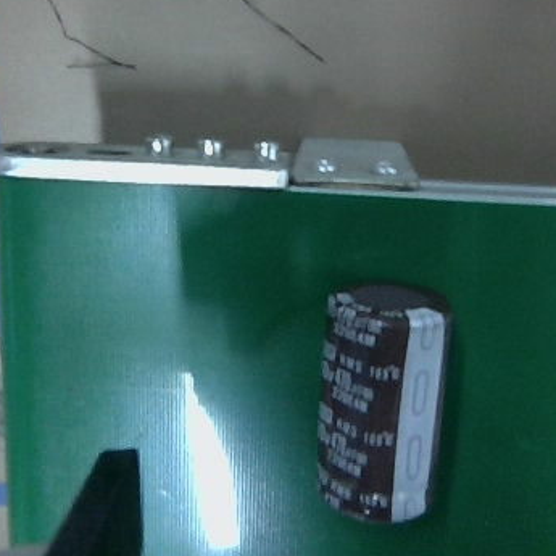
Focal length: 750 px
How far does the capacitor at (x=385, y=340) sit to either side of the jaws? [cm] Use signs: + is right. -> 1.0
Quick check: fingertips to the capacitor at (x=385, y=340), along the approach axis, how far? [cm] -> 3.0
